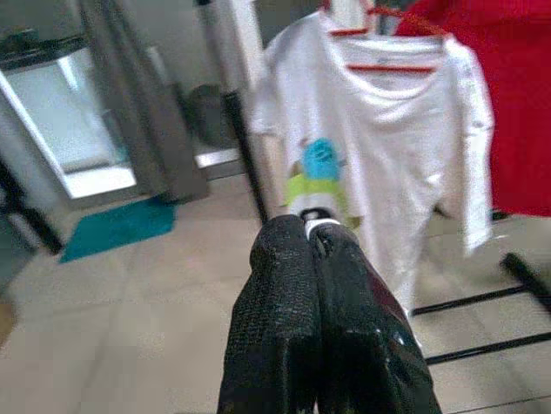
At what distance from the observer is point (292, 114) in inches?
24.31

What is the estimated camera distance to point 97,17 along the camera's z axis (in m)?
1.19

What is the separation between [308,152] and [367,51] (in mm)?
205

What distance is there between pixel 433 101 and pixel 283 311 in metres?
0.47

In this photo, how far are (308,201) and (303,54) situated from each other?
271 mm

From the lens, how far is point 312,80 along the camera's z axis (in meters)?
0.56

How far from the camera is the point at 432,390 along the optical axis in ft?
0.20

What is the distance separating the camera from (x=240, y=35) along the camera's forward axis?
105.5 centimetres

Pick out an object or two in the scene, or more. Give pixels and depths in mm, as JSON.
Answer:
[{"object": "hanging white T-shirt", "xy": [380, 162], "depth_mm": 557}]

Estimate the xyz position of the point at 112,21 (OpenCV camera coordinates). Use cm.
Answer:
(-55.4, -63.2, 120.0)

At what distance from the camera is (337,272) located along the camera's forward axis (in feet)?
0.23

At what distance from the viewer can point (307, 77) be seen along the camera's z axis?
1.857 feet

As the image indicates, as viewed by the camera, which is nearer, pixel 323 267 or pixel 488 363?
pixel 323 267

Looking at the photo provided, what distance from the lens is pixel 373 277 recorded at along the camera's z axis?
0.07 meters

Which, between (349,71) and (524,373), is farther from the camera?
(524,373)

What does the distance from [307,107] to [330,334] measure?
57.2 centimetres

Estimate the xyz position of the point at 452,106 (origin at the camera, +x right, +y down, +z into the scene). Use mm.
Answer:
(224, -127, 440)

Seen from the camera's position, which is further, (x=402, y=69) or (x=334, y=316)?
(x=402, y=69)
